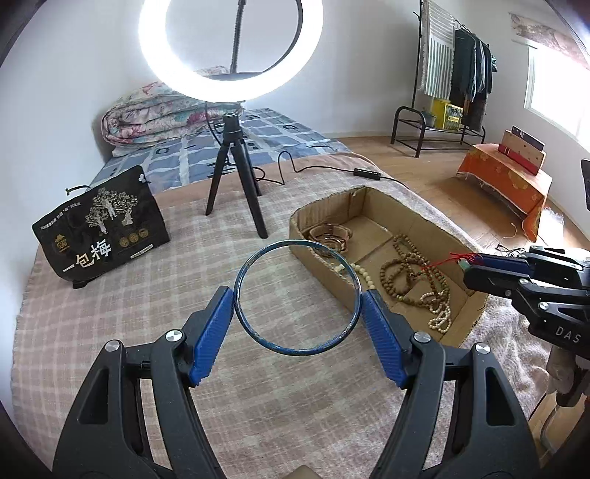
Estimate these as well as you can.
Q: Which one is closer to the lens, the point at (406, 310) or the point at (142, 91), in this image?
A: the point at (406, 310)
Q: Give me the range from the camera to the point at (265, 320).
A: 252 millimeters
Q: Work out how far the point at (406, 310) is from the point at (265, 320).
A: 174 millimeters
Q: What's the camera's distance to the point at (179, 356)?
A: 65 millimeters
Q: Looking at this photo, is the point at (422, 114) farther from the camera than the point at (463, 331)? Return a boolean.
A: true
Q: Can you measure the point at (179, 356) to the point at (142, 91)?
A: 1124 millimeters
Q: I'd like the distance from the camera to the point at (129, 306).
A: 247 millimeters
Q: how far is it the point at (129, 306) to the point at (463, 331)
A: 419 millimeters
